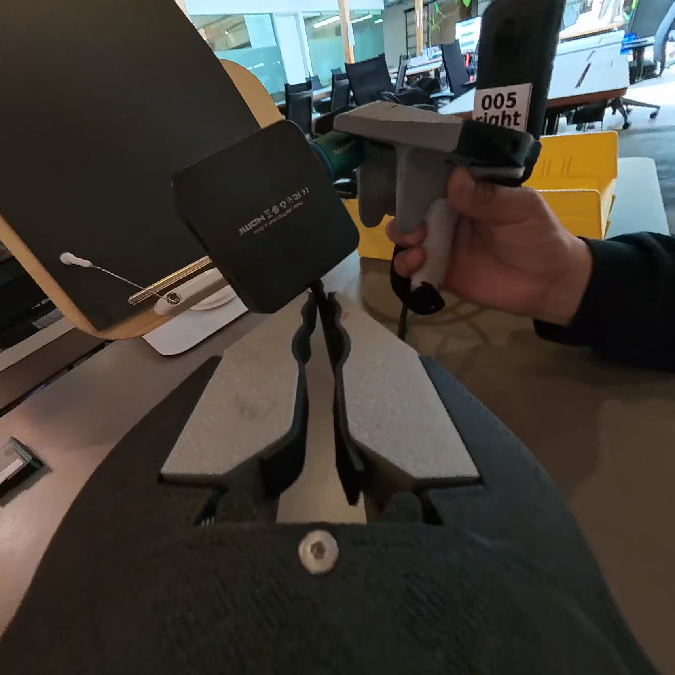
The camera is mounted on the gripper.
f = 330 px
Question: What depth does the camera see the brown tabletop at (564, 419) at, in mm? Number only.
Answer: 246

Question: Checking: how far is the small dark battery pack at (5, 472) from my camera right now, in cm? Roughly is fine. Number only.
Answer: 28

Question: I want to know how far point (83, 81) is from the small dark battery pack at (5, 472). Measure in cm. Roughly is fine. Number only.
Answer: 37

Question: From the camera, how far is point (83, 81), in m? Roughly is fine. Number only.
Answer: 0.29

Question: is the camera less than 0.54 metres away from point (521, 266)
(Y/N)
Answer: Y.

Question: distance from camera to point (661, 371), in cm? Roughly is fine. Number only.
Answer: 27

